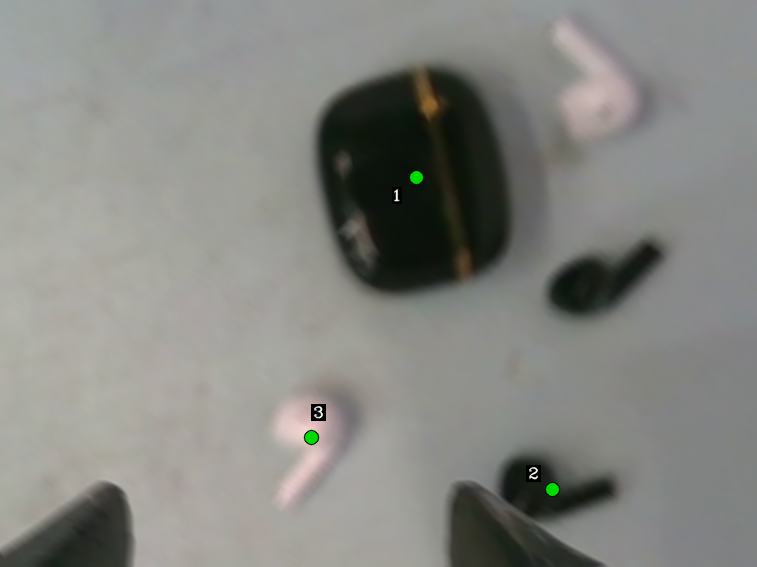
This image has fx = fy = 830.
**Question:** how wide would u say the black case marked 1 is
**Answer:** 4.3 centimetres

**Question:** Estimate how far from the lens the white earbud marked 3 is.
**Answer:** 21.6 centimetres

